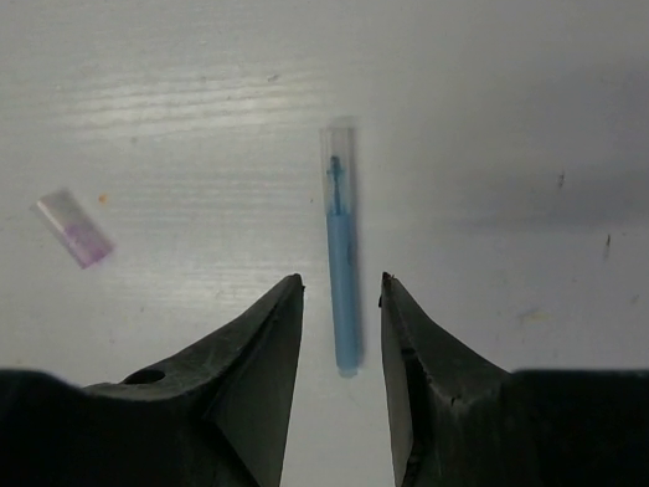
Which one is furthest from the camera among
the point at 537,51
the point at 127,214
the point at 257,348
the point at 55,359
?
the point at 55,359

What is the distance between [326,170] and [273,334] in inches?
4.90

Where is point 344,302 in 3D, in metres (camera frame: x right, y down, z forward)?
(0.010, 0.028, 0.231)

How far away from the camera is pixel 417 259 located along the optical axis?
22.6 cm

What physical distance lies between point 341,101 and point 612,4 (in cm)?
11.7

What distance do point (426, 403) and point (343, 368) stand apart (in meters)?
0.18

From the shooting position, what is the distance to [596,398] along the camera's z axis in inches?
1.30

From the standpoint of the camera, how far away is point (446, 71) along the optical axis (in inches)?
7.94

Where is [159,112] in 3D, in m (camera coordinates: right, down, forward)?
(-0.075, -0.060, 0.227)

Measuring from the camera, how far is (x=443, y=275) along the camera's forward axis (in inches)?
8.89

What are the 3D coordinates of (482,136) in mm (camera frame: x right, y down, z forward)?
(68, -47, 206)

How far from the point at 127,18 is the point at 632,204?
237 mm

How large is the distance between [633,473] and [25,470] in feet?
0.14

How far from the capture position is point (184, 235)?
0.791ft

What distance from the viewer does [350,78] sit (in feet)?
0.69

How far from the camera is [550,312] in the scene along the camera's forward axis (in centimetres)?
22.2

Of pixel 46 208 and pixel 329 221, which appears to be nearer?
pixel 329 221

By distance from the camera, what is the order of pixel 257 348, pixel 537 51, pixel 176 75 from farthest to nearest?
pixel 176 75, pixel 537 51, pixel 257 348

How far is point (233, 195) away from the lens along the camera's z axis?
0.23m

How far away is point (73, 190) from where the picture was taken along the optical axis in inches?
9.61

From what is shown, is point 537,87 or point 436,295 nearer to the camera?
point 537,87

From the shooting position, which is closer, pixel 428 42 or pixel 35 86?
pixel 428 42

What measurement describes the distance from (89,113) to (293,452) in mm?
199
